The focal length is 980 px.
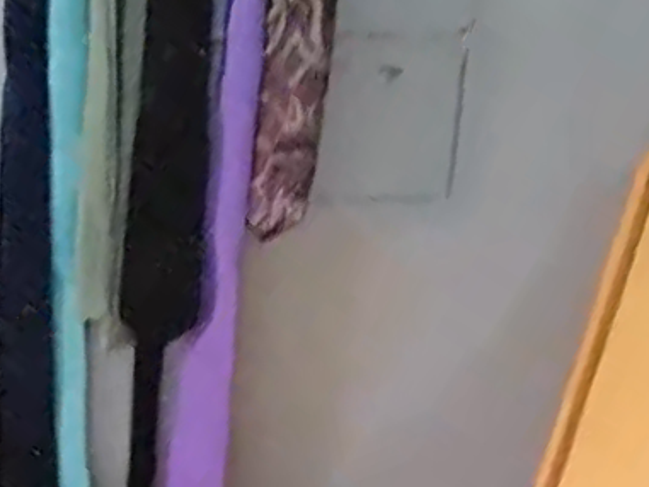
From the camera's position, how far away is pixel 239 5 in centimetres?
93.0

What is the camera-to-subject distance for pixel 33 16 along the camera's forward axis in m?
0.932

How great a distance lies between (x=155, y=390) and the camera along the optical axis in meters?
1.076

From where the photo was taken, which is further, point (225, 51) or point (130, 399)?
point (130, 399)

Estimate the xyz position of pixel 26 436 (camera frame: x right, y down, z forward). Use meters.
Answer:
(-0.342, 0.221, 1.079)

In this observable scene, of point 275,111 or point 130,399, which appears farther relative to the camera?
point 130,399

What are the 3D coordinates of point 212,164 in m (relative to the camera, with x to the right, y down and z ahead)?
(-0.114, -0.079, 0.986)

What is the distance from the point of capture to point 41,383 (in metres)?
1.073

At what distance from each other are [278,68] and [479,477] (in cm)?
70.9

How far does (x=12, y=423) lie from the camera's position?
1.069 metres

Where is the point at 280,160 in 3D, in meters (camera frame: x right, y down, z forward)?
(-0.045, -0.080, 0.969)

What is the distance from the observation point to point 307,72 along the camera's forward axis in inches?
36.78

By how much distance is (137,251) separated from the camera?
1.003 metres

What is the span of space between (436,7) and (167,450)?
0.560 meters

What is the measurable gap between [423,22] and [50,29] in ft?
1.166

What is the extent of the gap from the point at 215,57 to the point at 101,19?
0.112 metres

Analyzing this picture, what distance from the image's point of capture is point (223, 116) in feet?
3.180

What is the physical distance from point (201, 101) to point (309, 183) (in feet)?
0.435

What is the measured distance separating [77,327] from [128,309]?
5.8cm

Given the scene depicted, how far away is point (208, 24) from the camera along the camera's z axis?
36.77 inches
